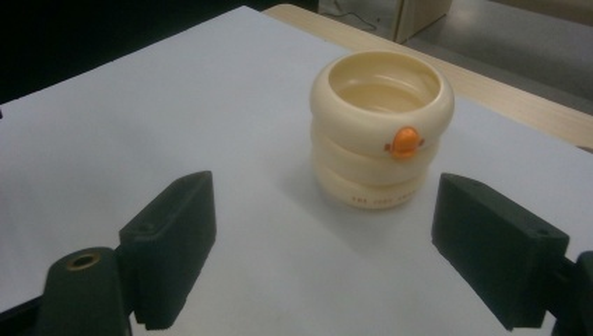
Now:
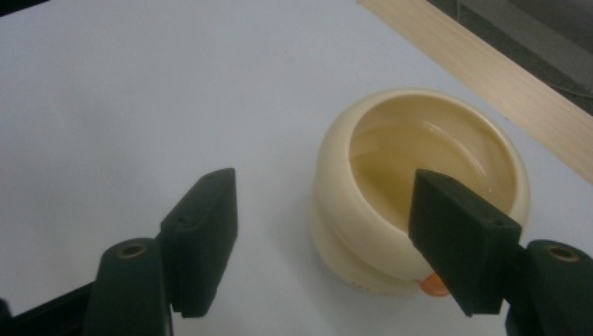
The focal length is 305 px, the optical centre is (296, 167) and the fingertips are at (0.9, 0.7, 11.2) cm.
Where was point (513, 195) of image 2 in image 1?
[440, 92]
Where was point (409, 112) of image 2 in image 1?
[362, 71]
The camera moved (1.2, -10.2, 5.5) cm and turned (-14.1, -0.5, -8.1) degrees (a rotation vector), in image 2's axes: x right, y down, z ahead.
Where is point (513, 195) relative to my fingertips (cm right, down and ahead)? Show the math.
Same point in image 1: (440, 92)
Lens distortion: small
Corrected for the turn = (440, 92) rotated by (14.1, 0.5, 8.1) degrees = (472, 30)
Parallax in y = 30 - 195 = -165 px
Pixels from centre = 30 - 167 = -137 px
Depth = (focal length × move down - pixels from centre × move ahead) / parallax = (305 × (-10.2) - (-137) × 5.5) / (-165) = (-3111 - (-753.5)) / (-165) = -2357.5 / (-165) = 14.3 cm
Right of the camera = (x - centre x) × depth / focal length = (513 - 296) × 14.3 / 305 = 10.2 cm
Down from the camera = (y - centre y) × depth / focal length = (195 - 167) × 14.3 / 305 = 1.3 cm
From the fingertips = (right, down, depth) - fingertips = (10.2, 1.3, 14.3) - (0.9, 0.7, 11.2) = (9.3, 0.6, 3.1) cm
Would the fingertips close on that exact spot? no
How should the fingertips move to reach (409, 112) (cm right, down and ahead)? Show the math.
Same point in image 1: (362, 71)
Lens distortion: small
Corrected for the turn = (362, 71) rotated by (14.1, 0.5, 8.1) degrees = (393, -8)
Parallax in y = -8 - 112 = -120 px
Pixels from centre = -8 - 167 = -175 px
Depth = (focal length × move down - pixels from centre × move ahead) / parallax = (305 × (-10.2) - (-175) × 5.5) / (-120) = (-3111 - (-962.5)) / (-120) = -2148.5 / (-120) = 17.9 cm
Right of the camera = (x - centre x) × depth / focal length = (409 - 296) × 17.9 / 305 = 6.6 cm
Down from the camera = (y - centre y) × depth / focal length = (112 - 167) × 17.9 / 305 = -3.2 cm
From the fingertips = (right, down, depth) - fingertips = (6.6, -3.2, 17.9) - (0.9, 0.7, 11.2) = (5.7, -3.9, 6.7) cm
Would the fingertips close on that exact spot? no
